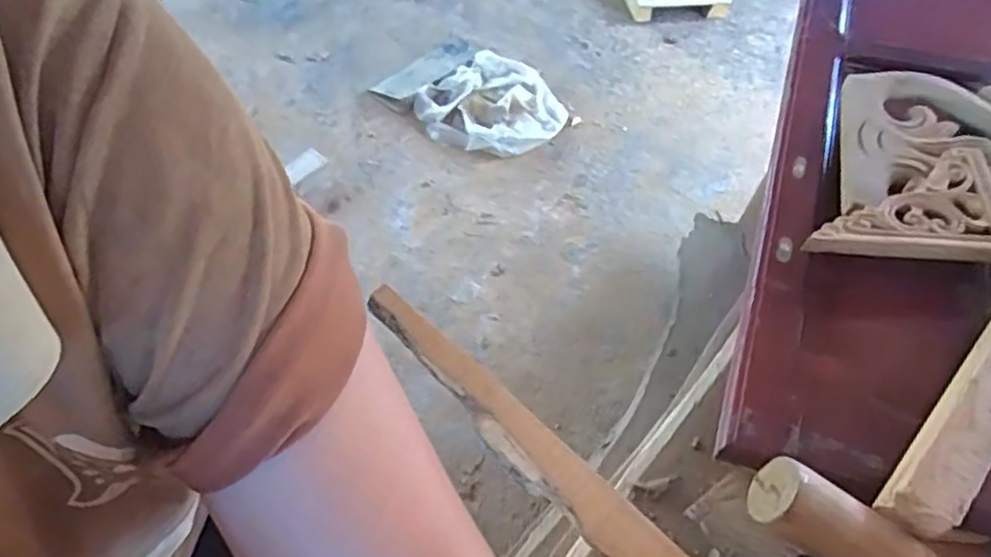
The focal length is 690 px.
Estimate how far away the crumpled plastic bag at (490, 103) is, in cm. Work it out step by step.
Endpoints: (430, 138), (536, 70)
Physical size: about 33.8 cm
Size in the image = sqrt((536 - 430)^2 + (138 - 70)^2) = 126 px
Distance from the camera = focal length * physical size / size in the image = 690 * 33.8 / 126 = 185.1 cm
